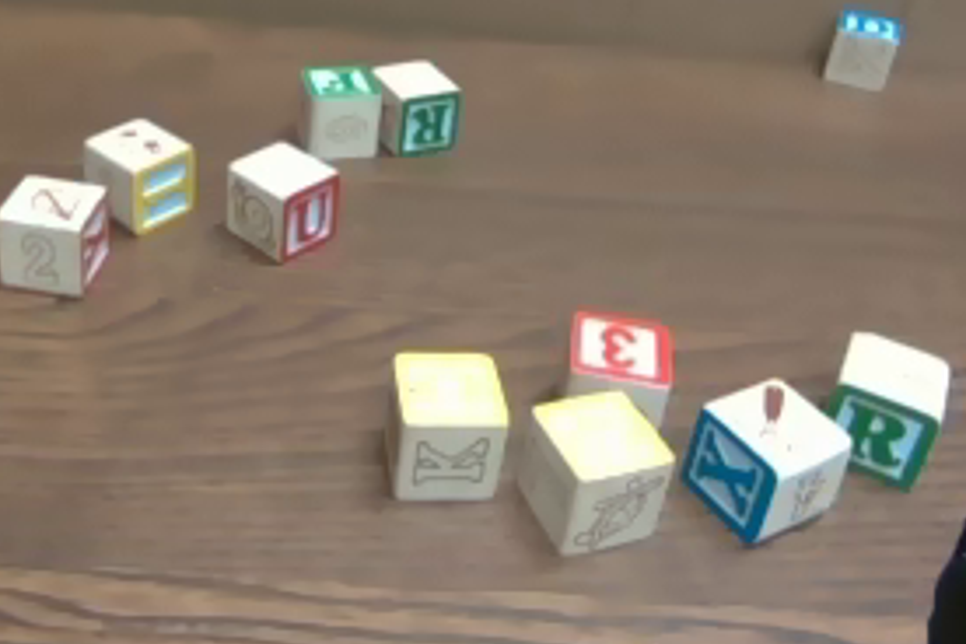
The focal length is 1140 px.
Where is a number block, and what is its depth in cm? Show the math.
Position in the image: (764, 467)
Edges: (710, 402), (821, 513)
Apparent span = sqrt((821 - 710)**2 + (513 - 402)**2) = 157 px
True span ~ 4.5 cm
Distance from the camera = focal length * true span / apparent span = 1140 * 4.5 / 157 = 32.7 cm
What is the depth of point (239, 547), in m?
0.31
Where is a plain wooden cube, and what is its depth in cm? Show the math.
Position in the image: (593, 474)
Edges: (582, 396), (610, 547)
Apparent span = sqrt((610 - 582)**2 + (547 - 396)**2) = 154 px
True span ~ 4.2 cm
Distance from the camera = focal length * true span / apparent span = 1140 * 4.2 / 154 = 31.1 cm
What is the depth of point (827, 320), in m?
0.42
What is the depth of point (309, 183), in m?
0.42
